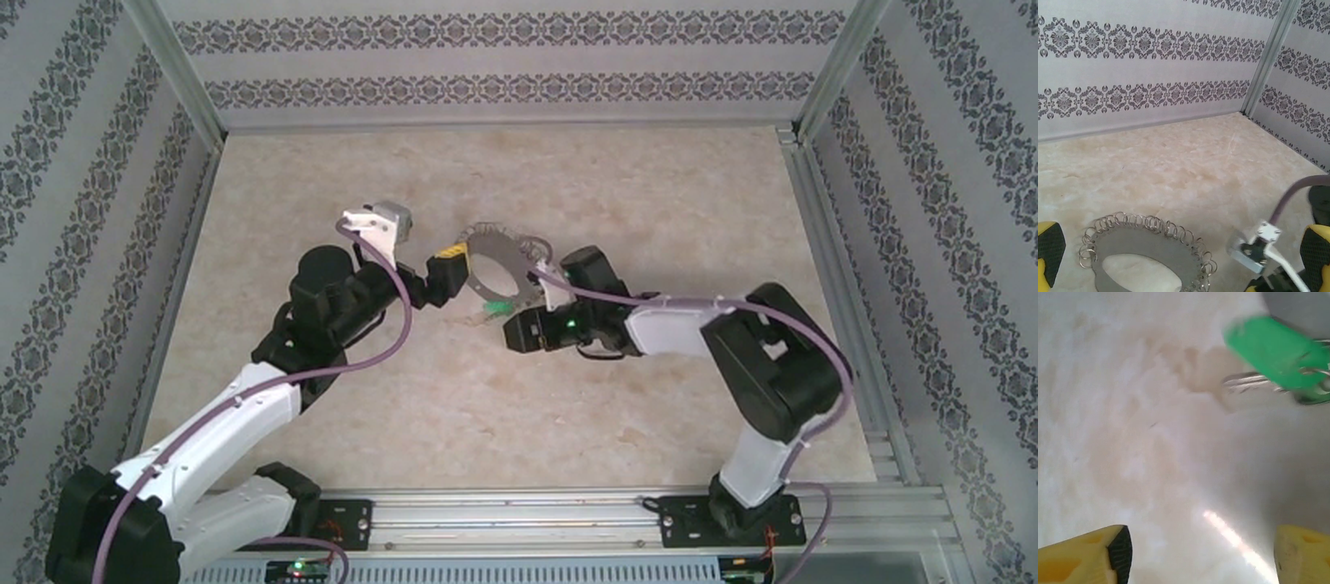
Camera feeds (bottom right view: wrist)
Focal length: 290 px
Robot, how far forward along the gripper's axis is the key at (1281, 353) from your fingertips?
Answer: 0.044 m
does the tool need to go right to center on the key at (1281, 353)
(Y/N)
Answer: Y
